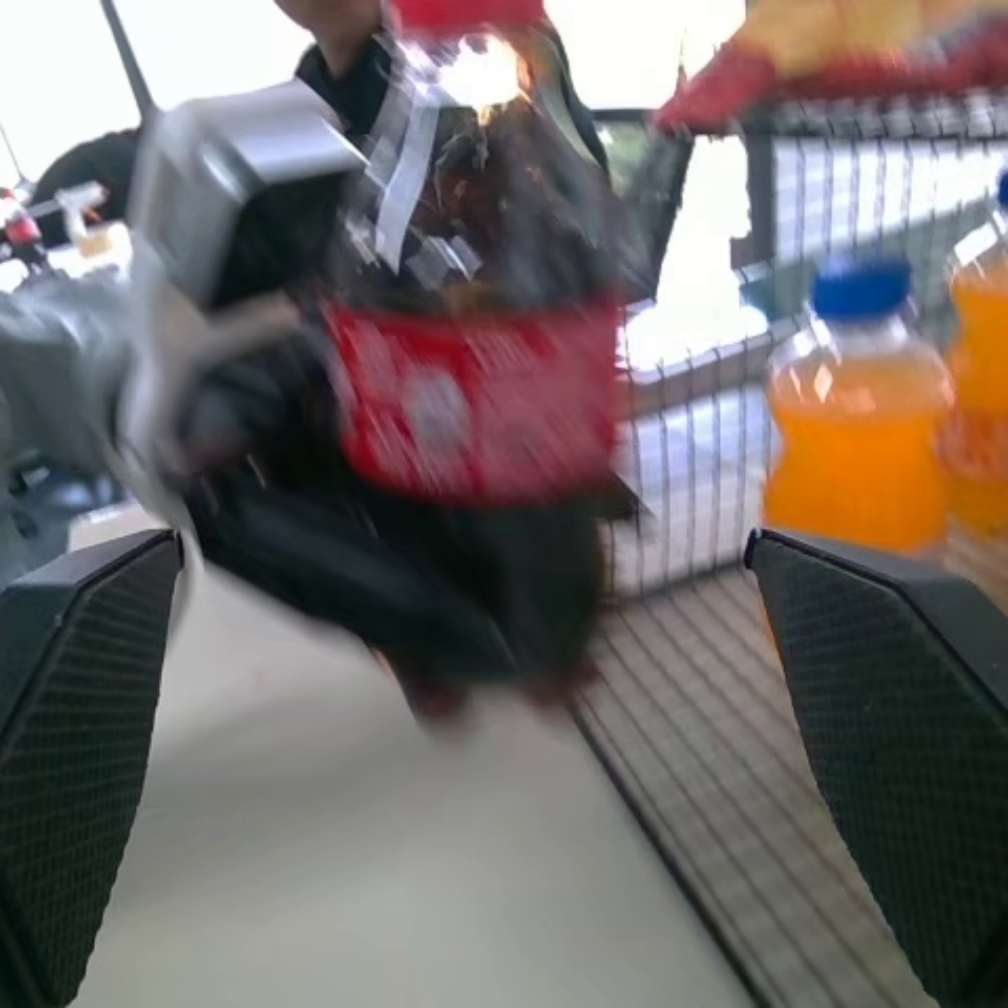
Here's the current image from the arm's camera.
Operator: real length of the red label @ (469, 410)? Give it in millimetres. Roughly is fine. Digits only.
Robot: 49
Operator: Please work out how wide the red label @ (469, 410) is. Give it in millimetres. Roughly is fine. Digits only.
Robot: 32
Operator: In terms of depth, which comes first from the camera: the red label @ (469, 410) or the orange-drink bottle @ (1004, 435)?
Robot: red label
